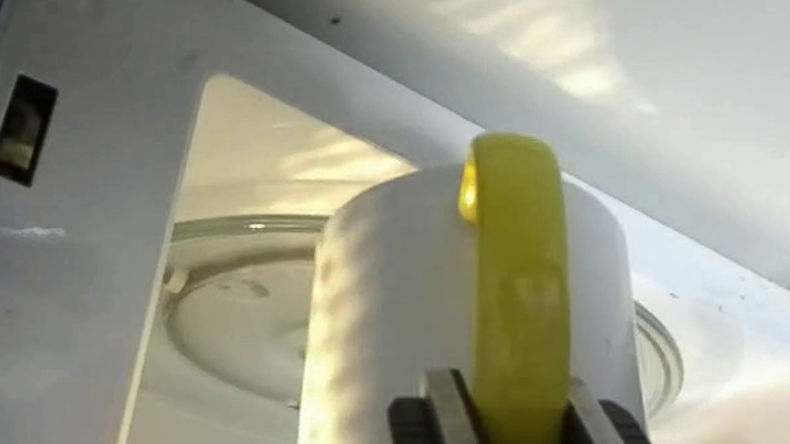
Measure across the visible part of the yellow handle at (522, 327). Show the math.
Physical span ~ 1.6 cm
Endpoints: (475, 331), (568, 325)
Apparent span = sqrt((568 - 475)**2 + (331 - 325)**2) = 93 px
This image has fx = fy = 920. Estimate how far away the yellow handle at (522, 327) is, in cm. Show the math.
Depth = focal length * physical span / apparent span = 920 * 1.6 / 93 = 15.8 cm
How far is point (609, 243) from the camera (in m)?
0.192
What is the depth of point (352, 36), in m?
0.293
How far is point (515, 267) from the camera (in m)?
0.161
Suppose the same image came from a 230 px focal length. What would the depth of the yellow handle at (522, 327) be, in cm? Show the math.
Depth = focal length * physical span / apparent span = 230 * 1.6 / 93 = 4.0 cm
